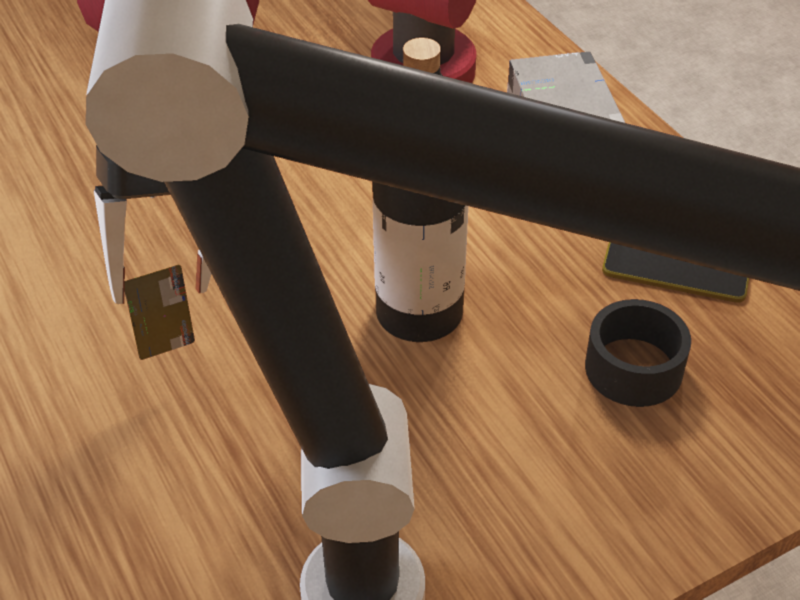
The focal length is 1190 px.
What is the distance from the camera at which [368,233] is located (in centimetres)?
127.4

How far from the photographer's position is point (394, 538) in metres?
0.882

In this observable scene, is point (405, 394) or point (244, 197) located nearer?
point (244, 197)

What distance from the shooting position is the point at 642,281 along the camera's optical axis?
1216 mm

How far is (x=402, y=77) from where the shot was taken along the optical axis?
56.9cm

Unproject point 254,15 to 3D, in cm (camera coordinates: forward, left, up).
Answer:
(96.6, 11.8, 23.1)

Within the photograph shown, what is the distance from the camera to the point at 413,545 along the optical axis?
100.9 cm

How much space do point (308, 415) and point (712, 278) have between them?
1.986 feet

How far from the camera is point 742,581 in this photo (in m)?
1.909

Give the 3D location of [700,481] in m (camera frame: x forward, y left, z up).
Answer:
(1.052, -0.265, -0.160)

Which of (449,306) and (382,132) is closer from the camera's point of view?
(382,132)

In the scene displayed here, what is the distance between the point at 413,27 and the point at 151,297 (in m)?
0.506

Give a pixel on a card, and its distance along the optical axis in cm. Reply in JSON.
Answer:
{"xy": [159, 311], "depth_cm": 107.6}

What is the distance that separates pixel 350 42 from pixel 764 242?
1.029m

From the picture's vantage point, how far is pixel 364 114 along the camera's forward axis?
56.0cm

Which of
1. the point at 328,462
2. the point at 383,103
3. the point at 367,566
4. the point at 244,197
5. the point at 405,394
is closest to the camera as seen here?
the point at 383,103

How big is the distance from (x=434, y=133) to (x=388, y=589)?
0.470m

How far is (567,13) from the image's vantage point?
3034 millimetres
